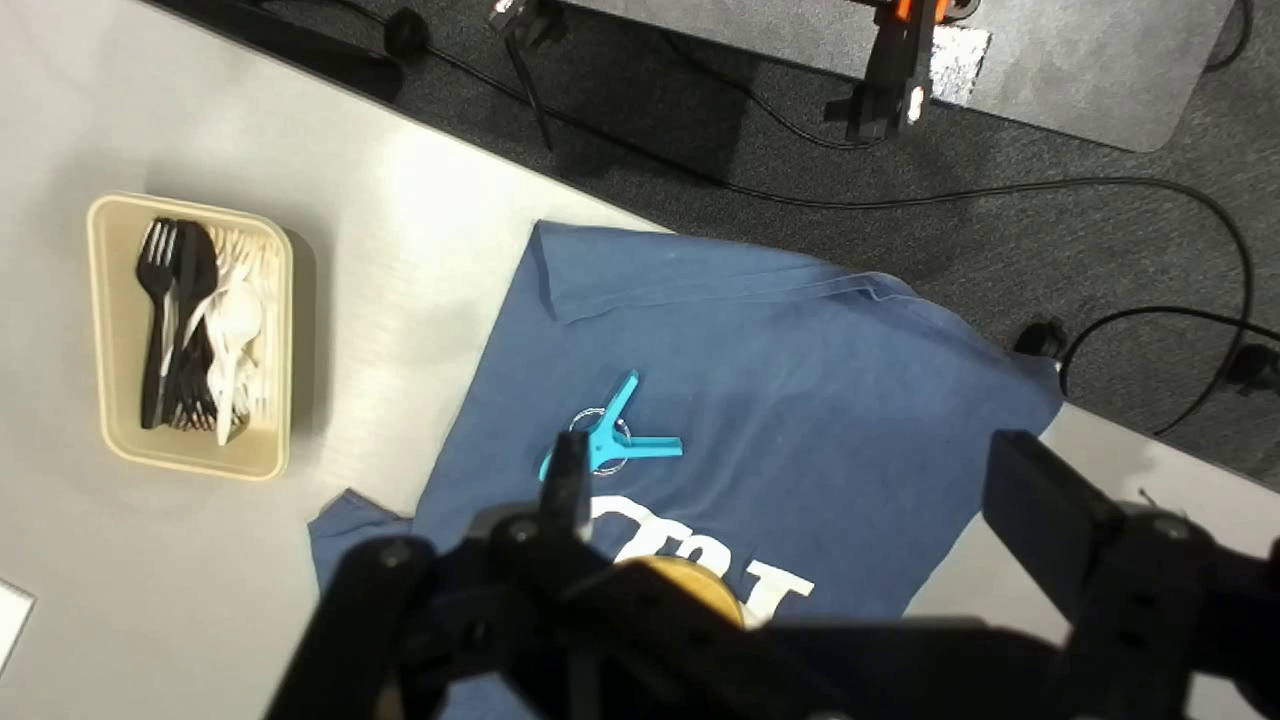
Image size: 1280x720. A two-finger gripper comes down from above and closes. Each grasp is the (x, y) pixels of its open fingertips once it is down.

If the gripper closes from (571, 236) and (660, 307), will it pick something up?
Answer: No

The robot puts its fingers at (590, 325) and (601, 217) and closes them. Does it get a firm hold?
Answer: Yes

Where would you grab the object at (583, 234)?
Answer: [[612, 326], [621, 215]]

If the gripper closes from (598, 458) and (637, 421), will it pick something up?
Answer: Yes

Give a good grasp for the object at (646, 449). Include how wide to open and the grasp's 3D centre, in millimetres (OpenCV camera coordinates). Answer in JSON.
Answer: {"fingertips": [[603, 380], [640, 465]], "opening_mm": 84, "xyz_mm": [-17, 53, 624]}

